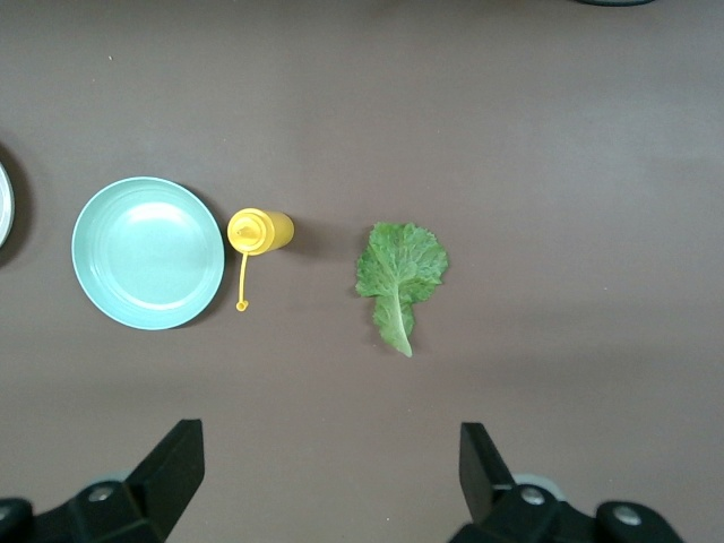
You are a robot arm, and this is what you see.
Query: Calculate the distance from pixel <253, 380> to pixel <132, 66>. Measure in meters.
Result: about 0.442 meters
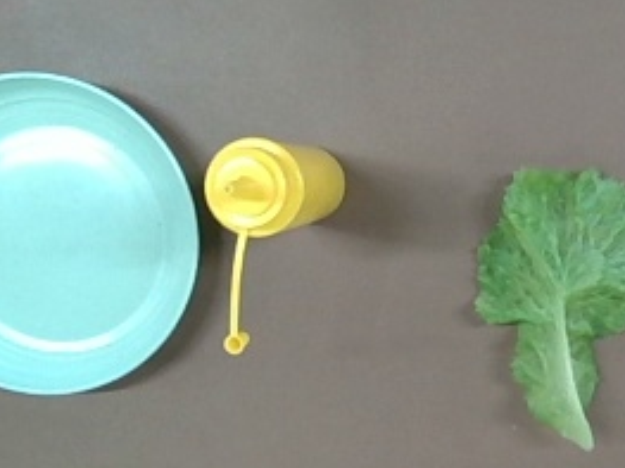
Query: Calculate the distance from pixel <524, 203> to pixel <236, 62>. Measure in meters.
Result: about 0.199 meters
